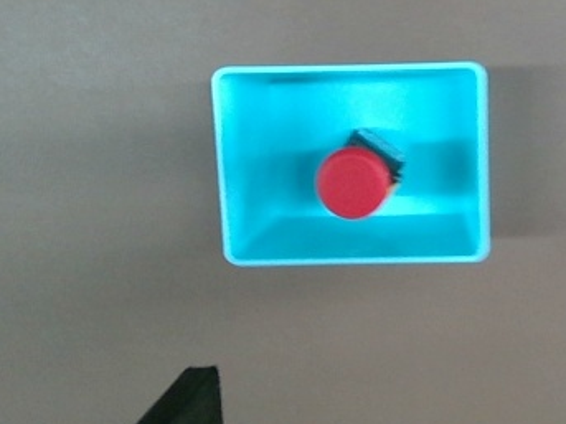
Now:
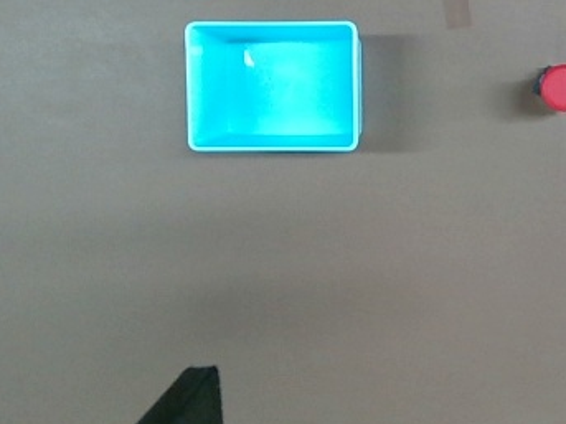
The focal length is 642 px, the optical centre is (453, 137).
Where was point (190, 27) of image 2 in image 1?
[220, 74]
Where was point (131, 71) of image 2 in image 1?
[129, 128]
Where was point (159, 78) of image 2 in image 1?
[171, 137]
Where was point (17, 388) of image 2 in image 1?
out of view
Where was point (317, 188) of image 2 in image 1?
[409, 290]
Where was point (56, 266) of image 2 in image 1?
[39, 404]
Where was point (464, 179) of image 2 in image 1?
out of view
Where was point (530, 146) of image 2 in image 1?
out of view
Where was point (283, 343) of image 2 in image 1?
out of view
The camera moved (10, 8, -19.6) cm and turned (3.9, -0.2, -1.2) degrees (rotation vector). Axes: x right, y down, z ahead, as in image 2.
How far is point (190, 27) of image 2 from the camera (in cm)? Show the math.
In image 1: (220, 74)
Lens distortion: small
Corrected for the turn = (220, 74) rotated by (-3.9, 0.2, 1.2) degrees = (225, 113)
Parallax in y = 113 - 27 = 86 px
Pixels from centre = 113 - 137 = -24 px
Depth = (focal length · move down - pixels from centre · move ahead) / parallax = (642 · 8 - (-24) · (-19.6)) / 86 = (5136 - 470.4) / 86 = 4665.6 / 86 = 54.3 cm
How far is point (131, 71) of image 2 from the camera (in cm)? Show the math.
In image 1: (129, 128)
Lens distortion: small
Corrected for the turn = (129, 128) rotated by (-3.9, 0.2, 1.2) degrees = (131, 165)
Parallax in y = 165 - 71 = 94 px
Pixels from centre = 165 - 137 = 28 px
Depth = (focal length · move down - pixels from centre · move ahead) / parallax = (642 · 8 - 28 · (-19.6)) / 94 = (5136 - (-548.8)) / 94 = 5684.8 / 94 = 60.5 cm
